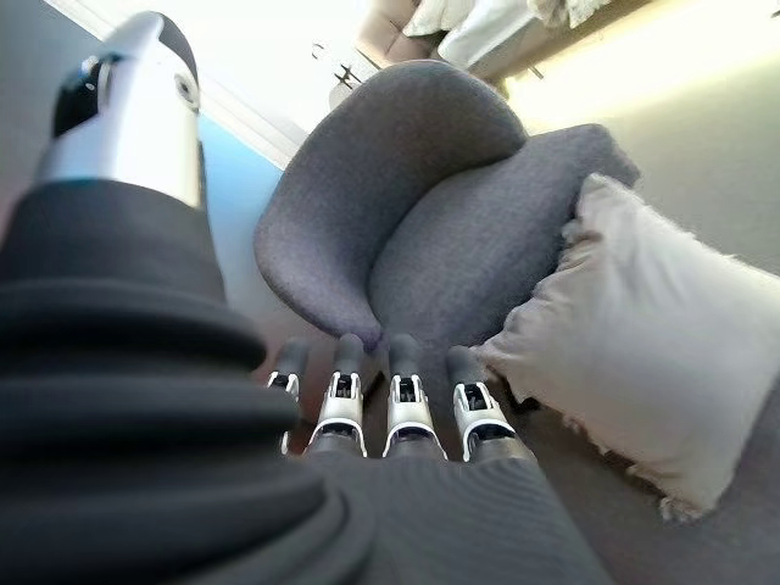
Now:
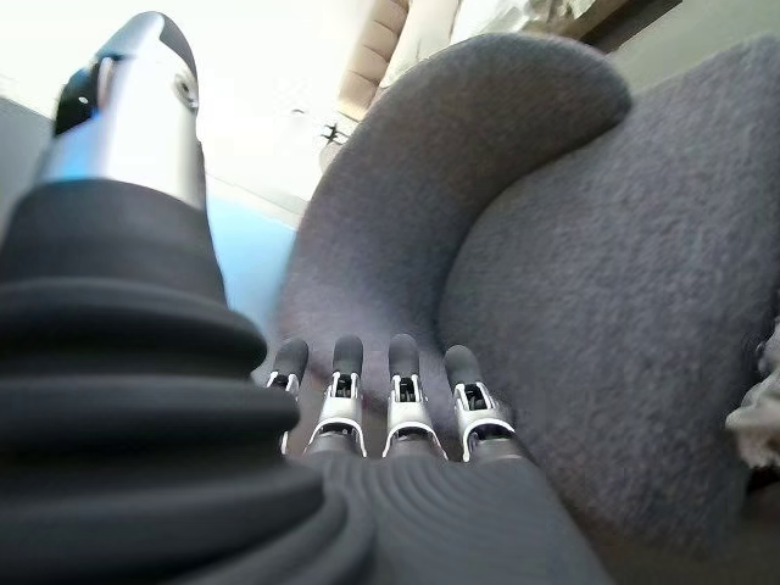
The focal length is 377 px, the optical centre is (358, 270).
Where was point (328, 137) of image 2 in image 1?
[340, 77]
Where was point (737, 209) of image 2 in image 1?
[519, 239]
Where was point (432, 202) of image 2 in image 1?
[390, 176]
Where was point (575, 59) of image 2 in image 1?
[488, 103]
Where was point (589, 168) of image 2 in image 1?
[480, 185]
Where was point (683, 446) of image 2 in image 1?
[442, 359]
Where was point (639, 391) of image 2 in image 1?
[433, 328]
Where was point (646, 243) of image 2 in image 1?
[474, 247]
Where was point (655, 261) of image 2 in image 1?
[472, 259]
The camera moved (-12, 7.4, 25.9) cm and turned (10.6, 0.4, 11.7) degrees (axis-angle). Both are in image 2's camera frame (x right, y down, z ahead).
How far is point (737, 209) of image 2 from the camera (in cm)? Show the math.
In image 1: (519, 239)
Lens distortion: small
With the camera's turn undone = (519, 239) rotated by (-10.6, -0.4, -11.7) degrees = (512, 277)
Parallax in x = 512 − 737 = -225 px
Pixels from centre = 512 − 358 = 154 px
Depth = (focal length × move right − pixels from centre × move ahead) ÷ parallax = (377 × (-12) − 154 × 25.9) ÷ (-225) = (-4524 − 3988.6) ÷ (-225) = -8512.6 ÷ (-225) = 37.8 cm
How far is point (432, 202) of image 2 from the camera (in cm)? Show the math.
In image 1: (390, 176)
Lens distortion: small
With the camera's turn undone = (390, 176) rotated by (-10.6, -0.4, -11.7) degrees = (374, 243)
Parallax in x = 374 − 432 = -58 px
Pixels from centre = 374 − 358 = 16 px
Depth = (focal length × move right − pixels from centre × move ahead) ÷ parallax = (377 × (-12) − 16 × 25.9) ÷ (-58) = (-4524 − 414.4) ÷ (-58) = -4938.4 ÷ (-58) = 85.1 cm
